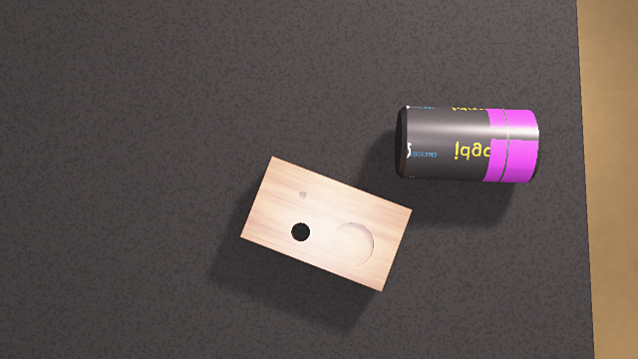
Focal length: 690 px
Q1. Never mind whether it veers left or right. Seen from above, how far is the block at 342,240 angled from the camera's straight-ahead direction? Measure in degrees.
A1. about 69°

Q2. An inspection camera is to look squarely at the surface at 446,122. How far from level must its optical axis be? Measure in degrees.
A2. about 63°

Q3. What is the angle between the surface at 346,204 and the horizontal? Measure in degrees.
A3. about 0°

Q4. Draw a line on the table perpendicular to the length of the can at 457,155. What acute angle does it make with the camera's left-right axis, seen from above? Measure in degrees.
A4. about 87°

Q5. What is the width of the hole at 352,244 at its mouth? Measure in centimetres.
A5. about 3.9 cm

